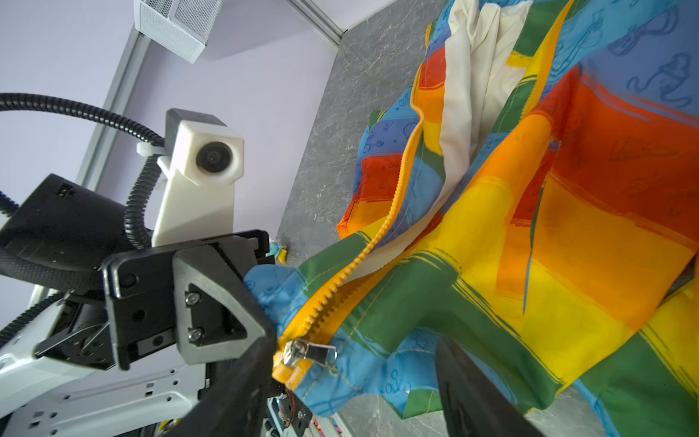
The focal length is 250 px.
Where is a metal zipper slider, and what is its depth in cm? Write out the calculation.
Position in the image: (308, 353)
Opposite edges: (283, 352), (336, 359)
Span in the image = sqrt((336 - 283)^2 + (359 - 352)^2) = 53 px
Real span: about 2.4 cm
Depth = focal length * real span / span in the image = 250 * 2.4 / 53 = 11.3 cm
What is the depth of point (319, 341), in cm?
11.3
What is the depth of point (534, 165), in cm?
18.2
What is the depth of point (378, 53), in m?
0.521
